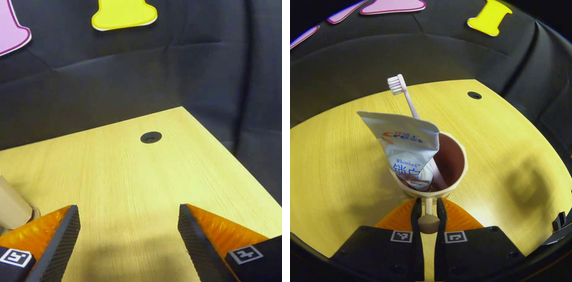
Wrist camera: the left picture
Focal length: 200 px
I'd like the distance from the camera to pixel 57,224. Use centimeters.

11.3

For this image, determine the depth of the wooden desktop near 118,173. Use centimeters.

37.8

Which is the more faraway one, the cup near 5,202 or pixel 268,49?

pixel 268,49

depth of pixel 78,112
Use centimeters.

54.3

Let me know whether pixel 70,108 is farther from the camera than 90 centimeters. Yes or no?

no

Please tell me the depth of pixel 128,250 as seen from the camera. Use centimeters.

22.9

